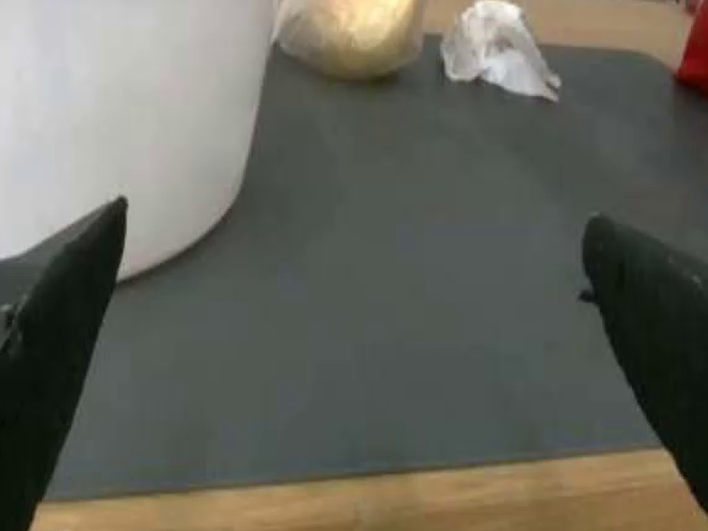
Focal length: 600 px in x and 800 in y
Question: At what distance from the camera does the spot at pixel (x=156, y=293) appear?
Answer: Relative to the camera, the spot at pixel (x=156, y=293) sits at a depth of 20.7 centimetres.

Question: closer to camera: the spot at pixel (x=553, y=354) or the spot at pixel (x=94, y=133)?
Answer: Depth-wise, of the spot at pixel (x=553, y=354) and the spot at pixel (x=94, y=133), the nearer is the spot at pixel (x=94, y=133).

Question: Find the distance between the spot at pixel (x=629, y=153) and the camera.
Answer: The spot at pixel (x=629, y=153) lies at roughly 38.5 centimetres from the camera.

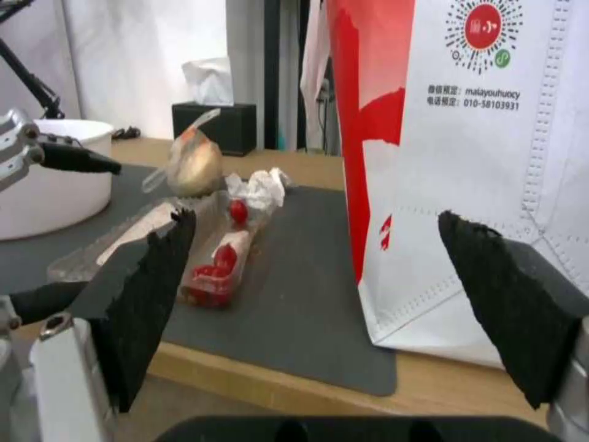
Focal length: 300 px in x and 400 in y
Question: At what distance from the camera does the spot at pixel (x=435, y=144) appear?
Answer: Relative to the camera, the spot at pixel (x=435, y=144) sits at a depth of 21.6 centimetres.

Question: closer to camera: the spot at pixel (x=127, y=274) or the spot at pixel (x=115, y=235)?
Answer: Depth-wise, of the spot at pixel (x=127, y=274) and the spot at pixel (x=115, y=235), the nearer is the spot at pixel (x=127, y=274).

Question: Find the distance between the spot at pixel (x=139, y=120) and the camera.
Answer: The spot at pixel (x=139, y=120) lies at roughly 99.2 centimetres from the camera.

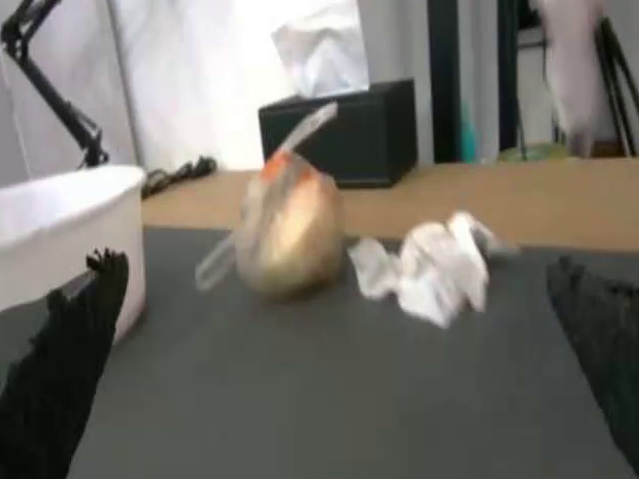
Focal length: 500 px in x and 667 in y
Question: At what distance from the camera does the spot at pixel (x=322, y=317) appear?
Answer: Relative to the camera, the spot at pixel (x=322, y=317) sits at a depth of 39.0 centimetres.

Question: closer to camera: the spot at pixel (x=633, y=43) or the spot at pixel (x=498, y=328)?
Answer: Depth-wise, of the spot at pixel (x=633, y=43) and the spot at pixel (x=498, y=328), the nearer is the spot at pixel (x=498, y=328).

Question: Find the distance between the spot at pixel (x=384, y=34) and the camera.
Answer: The spot at pixel (x=384, y=34) lies at roughly 87.0 centimetres from the camera.

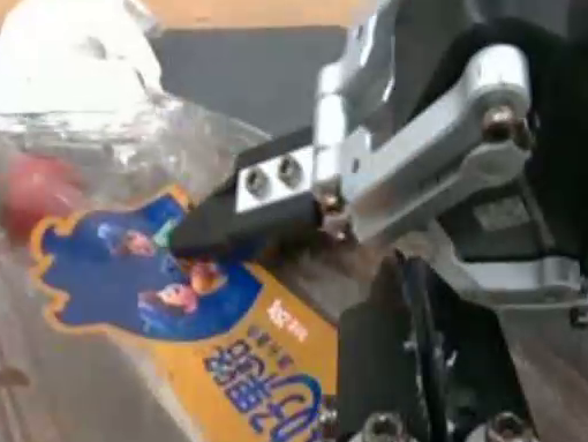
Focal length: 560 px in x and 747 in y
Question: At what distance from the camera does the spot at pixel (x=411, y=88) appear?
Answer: Relative to the camera, the spot at pixel (x=411, y=88) sits at a depth of 10.1 centimetres.

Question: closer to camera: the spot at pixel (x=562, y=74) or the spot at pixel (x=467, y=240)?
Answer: Depth-wise, of the spot at pixel (x=562, y=74) and the spot at pixel (x=467, y=240), the nearer is the spot at pixel (x=562, y=74).

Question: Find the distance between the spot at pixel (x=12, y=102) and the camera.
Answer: The spot at pixel (x=12, y=102) lies at roughly 26.8 centimetres from the camera.

